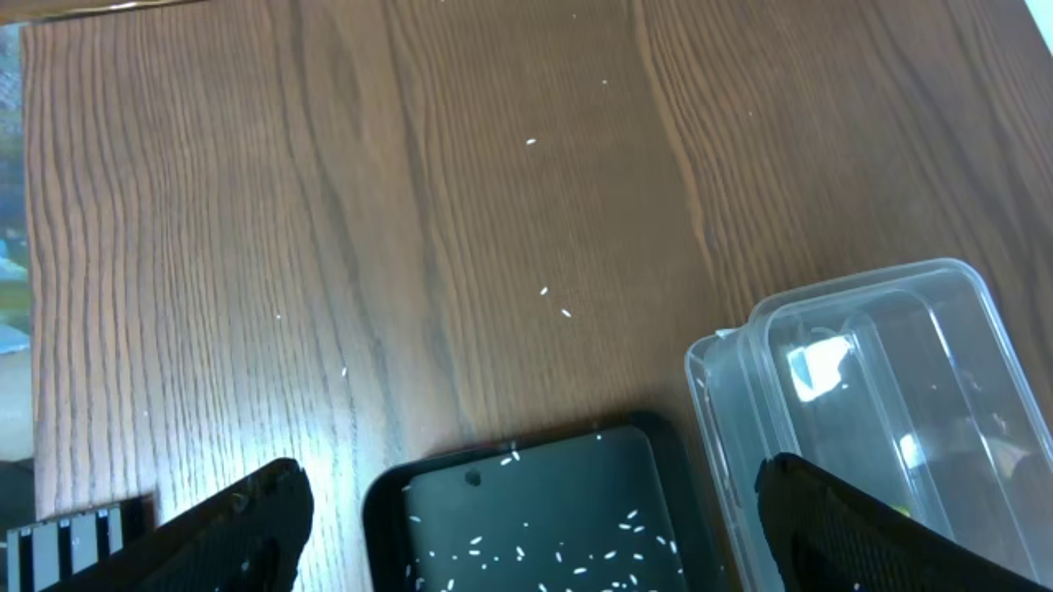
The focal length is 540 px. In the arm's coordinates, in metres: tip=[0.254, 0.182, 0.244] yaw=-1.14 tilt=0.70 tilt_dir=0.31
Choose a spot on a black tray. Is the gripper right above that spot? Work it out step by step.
Black tray: pixel (532, 499)
Going straight down, the gripper lands at: (488, 444)
Offset right in the picture ≈ 0.028 m
Offset up in the picture ≈ -0.033 m
Picture right, in the arm's axes = (cos(yaw), sin(yaw)) = (cos(-1.14), sin(-1.14)) = (0.418, -0.909)
Picture up, in the arm's axes = (-sin(yaw), cos(yaw)) = (0.909, 0.418)
Move = offset right × picture right + offset up × picture up = 0.028 × (0.418, -0.909) + (-0.033) × (0.909, 0.418) = (-0.018, -0.039) m
Goal = tip + move = (0.254, 0.182) + (-0.018, -0.039) = (0.236, 0.143) m
Distance to move = √((-0.018)² + (-0.039)²) = 0.043 m
Lined up (within 0.02 m)? 0.043 ≥ 0.02, so no
